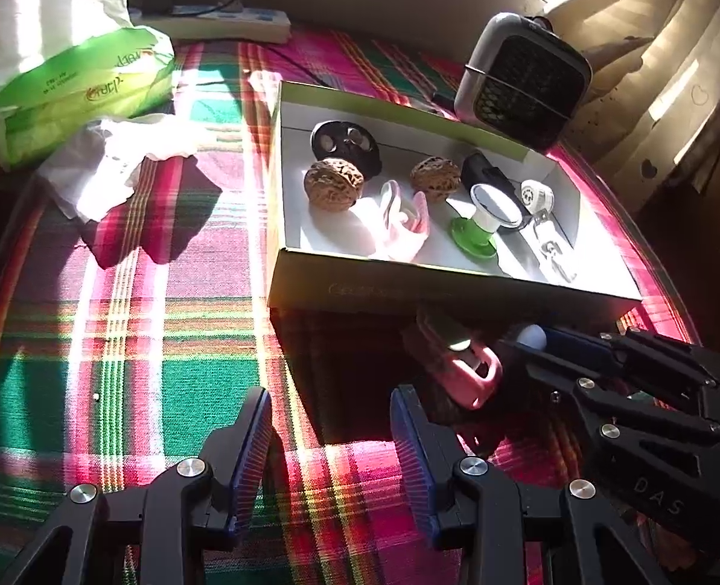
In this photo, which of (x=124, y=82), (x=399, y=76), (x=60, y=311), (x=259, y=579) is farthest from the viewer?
(x=399, y=76)

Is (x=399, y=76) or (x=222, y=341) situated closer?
(x=222, y=341)

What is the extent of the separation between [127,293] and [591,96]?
0.77 m

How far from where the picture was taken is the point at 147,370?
11.7cm

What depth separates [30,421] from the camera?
0.09m

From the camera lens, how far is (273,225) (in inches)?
5.91

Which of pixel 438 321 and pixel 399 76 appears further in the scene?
pixel 399 76

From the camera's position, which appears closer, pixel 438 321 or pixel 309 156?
pixel 438 321

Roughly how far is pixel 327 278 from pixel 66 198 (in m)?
0.14

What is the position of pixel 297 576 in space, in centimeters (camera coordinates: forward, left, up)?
(9.5, 1.8, -9.3)

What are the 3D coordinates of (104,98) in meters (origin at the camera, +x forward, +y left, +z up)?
(0.159, 0.148, 0.117)

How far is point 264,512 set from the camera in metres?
0.10

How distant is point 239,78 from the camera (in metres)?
0.26

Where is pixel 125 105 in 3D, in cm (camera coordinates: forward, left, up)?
(17.4, 14.1, 11.7)

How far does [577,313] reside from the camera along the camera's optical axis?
0.19m

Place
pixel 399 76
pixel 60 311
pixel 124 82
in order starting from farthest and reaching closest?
1. pixel 399 76
2. pixel 124 82
3. pixel 60 311

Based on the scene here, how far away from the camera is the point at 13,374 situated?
3.67 inches

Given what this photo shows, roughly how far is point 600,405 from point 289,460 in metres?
0.11

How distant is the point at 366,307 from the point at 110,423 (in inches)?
4.35

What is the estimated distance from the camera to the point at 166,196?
0.16 metres

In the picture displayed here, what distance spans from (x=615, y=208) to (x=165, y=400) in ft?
1.68

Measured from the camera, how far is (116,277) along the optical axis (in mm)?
133

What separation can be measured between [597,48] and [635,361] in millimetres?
595
